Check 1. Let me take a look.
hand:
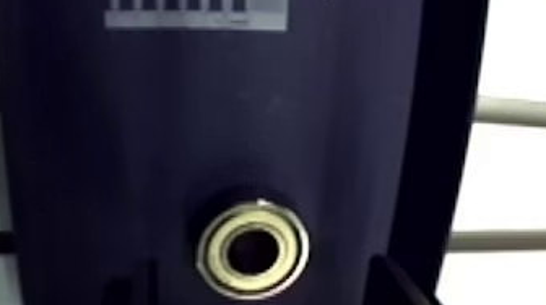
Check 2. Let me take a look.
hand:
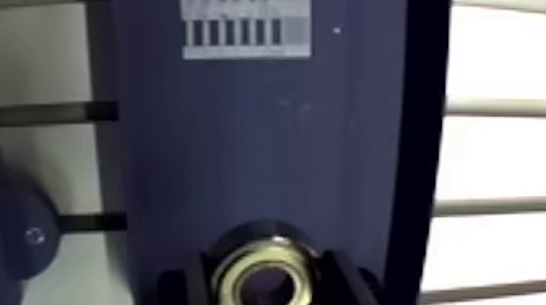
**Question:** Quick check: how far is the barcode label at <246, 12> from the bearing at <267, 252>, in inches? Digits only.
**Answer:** 4.2

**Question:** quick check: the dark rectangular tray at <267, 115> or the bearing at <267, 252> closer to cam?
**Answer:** bearing

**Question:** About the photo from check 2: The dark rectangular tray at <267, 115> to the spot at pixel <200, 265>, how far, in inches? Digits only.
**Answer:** 3.9

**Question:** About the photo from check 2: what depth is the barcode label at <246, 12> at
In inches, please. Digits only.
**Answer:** 9.3

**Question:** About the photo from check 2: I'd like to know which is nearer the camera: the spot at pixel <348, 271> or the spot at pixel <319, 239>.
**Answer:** spot at pixel <348, 271>

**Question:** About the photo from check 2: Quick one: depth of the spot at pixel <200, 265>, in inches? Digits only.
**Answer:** 6.5

